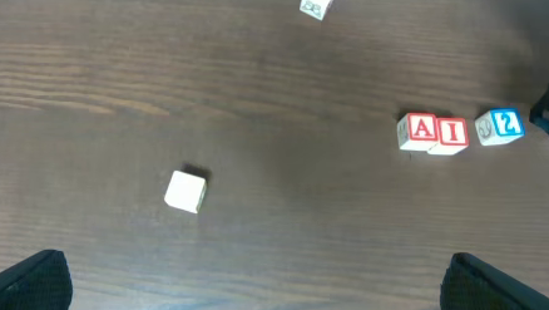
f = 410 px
the depth at the surface at (134,175)? No need to be exact.
Looks like 41 centimetres.

Can you measure the surface at (98,111) to the surface at (359,82)? No need to be exact.
Estimated: 29 centimetres.

Please tell me the depth of the surface at (98,111) as seen from the camera. No need to be exact.
Close to 42 centimetres.

